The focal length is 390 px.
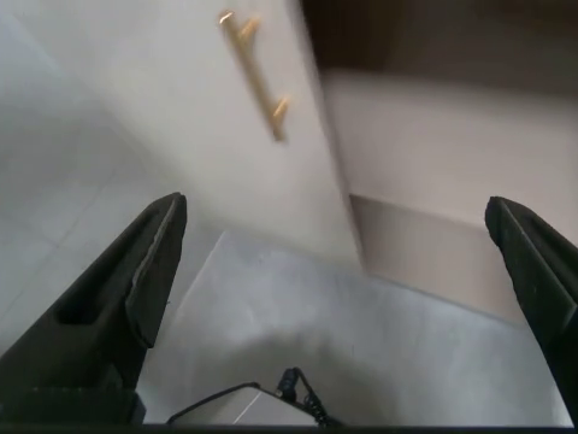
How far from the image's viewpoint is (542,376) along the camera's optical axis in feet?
2.286

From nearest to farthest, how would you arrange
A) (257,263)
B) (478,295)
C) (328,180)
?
1. (328,180)
2. (478,295)
3. (257,263)

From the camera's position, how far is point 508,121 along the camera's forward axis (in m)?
0.525

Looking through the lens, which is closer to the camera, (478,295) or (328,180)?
(328,180)

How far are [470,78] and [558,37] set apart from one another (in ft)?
0.449

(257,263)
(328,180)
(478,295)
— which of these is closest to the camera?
(328,180)

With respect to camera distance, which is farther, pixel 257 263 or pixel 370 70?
pixel 257 263

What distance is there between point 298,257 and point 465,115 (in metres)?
0.527

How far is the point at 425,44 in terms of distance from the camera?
59.7cm

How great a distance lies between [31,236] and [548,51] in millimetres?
844

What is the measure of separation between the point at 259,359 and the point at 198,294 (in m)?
0.239

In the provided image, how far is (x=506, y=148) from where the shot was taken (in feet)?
1.675

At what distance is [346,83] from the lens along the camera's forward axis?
630mm

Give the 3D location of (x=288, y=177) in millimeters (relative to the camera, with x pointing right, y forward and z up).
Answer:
(0, 551, 55)

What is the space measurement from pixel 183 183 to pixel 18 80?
301 millimetres

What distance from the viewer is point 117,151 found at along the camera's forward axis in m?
0.731

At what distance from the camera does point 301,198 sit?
1.958 feet

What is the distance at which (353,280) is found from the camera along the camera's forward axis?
2.930ft

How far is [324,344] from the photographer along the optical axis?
864 millimetres

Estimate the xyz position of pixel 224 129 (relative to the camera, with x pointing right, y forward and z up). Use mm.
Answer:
(-81, 507, 111)

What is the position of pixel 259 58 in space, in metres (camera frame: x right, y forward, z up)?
(-0.027, 0.361, 0.145)

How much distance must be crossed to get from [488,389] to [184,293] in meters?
0.721
